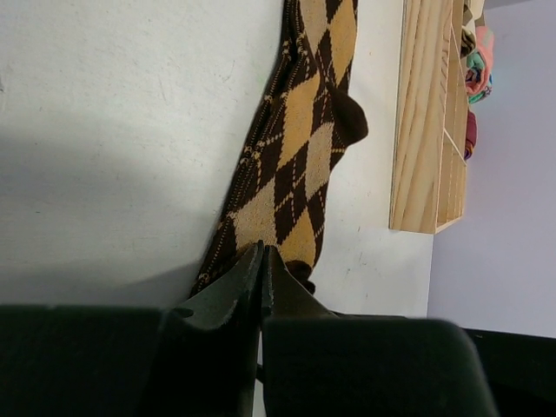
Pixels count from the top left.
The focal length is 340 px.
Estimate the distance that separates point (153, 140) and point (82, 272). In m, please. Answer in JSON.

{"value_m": 0.046}

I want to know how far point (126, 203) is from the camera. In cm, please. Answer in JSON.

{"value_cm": 10.6}

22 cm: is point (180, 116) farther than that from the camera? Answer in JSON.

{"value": false}

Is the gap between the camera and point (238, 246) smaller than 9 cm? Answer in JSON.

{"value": false}

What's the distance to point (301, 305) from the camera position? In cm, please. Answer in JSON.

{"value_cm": 8.2}

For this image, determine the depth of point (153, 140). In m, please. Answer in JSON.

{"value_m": 0.113}

